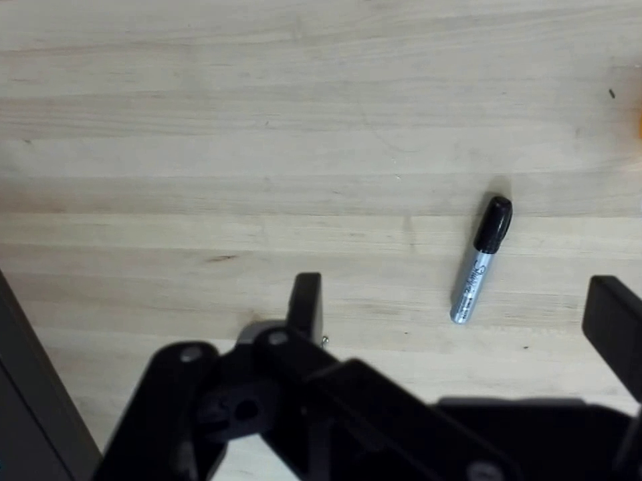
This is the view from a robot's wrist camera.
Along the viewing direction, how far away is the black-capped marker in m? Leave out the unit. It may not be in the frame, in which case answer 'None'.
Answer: 0.436
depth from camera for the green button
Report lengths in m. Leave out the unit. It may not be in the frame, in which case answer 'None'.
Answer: None
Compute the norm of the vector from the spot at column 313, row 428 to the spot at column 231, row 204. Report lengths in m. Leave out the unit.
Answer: 0.423
